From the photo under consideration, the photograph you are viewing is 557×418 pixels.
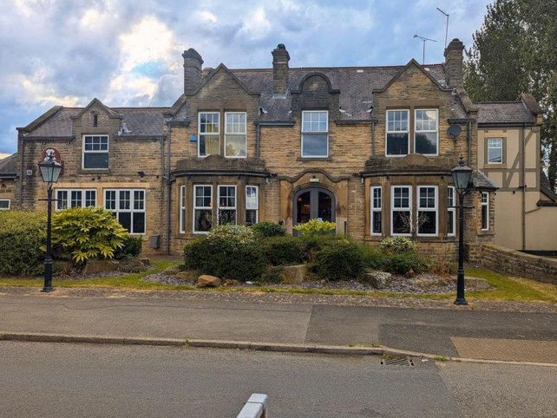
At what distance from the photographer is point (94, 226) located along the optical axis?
589 inches

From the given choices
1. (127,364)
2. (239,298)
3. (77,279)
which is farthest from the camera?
(77,279)

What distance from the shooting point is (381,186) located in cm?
1881

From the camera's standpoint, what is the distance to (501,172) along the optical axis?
23952 millimetres

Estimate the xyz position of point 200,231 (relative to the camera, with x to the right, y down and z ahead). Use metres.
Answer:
(-3.45, 0.99, 19.95)

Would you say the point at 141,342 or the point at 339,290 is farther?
the point at 339,290

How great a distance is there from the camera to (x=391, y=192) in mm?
18597

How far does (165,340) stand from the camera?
25.1 ft

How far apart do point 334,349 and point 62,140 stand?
19823 mm

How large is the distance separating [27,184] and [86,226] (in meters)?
9.94

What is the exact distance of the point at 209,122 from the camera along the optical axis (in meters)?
21.0

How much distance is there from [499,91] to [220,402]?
37.8 m

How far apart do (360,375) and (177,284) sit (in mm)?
8095

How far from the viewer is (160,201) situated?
21533 mm

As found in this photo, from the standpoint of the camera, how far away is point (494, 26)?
35.9 metres

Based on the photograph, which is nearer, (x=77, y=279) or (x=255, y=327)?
(x=255, y=327)

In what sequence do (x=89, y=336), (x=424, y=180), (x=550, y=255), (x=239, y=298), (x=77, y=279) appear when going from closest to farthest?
(x=89, y=336) → (x=239, y=298) → (x=77, y=279) → (x=424, y=180) → (x=550, y=255)

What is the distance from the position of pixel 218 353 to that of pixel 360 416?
304cm

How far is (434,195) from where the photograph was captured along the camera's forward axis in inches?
715

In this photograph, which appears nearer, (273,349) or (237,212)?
(273,349)

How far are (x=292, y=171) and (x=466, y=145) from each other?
7814 mm

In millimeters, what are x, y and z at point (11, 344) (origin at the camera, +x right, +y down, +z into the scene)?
(-4511, 2301, 7767)

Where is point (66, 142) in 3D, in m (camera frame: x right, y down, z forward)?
(-10.41, -3.28, 22.33)
